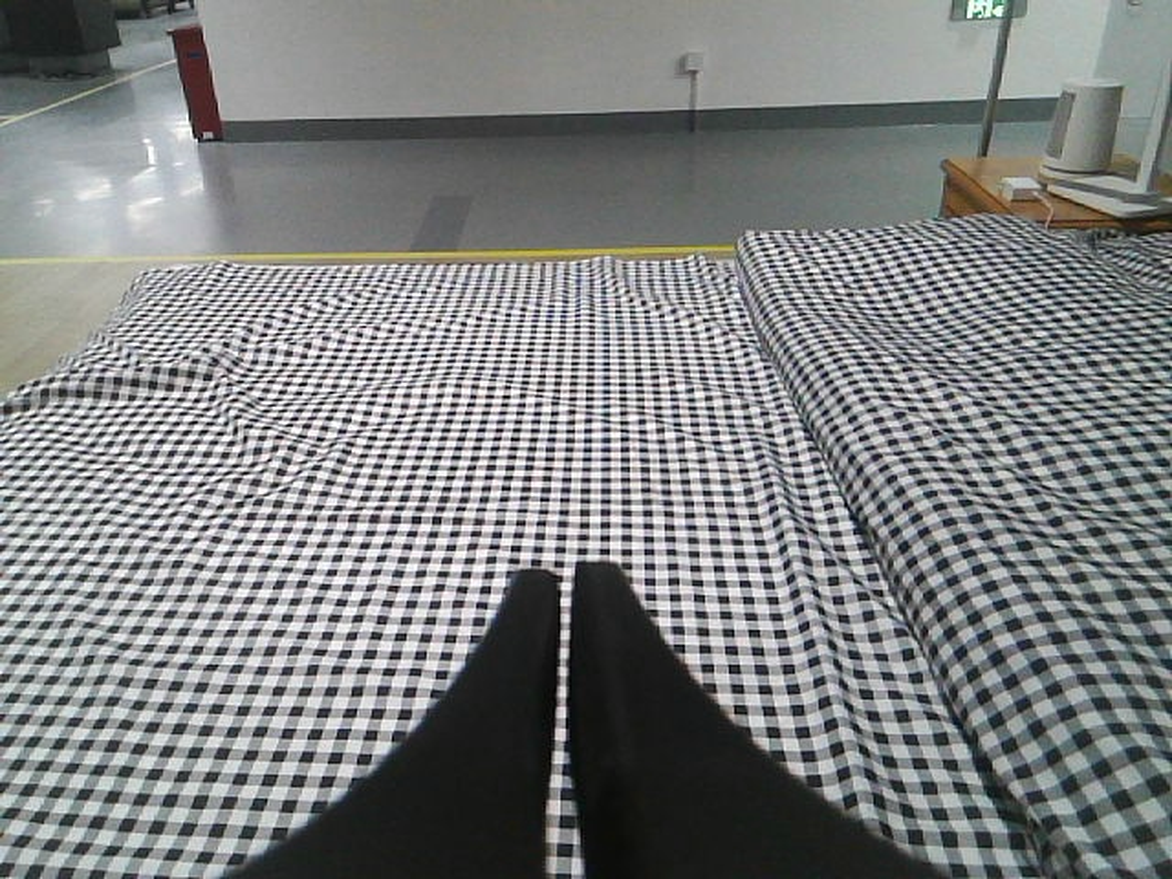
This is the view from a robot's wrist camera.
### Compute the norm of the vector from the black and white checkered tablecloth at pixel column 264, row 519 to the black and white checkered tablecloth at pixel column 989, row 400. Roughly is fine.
Approximately 731 mm.

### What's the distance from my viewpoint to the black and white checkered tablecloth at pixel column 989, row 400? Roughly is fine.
Roughly 920 mm from the viewpoint.

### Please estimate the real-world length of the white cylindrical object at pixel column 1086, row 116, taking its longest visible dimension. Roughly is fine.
I'd say 178 mm.

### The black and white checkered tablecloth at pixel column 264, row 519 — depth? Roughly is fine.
902 mm.

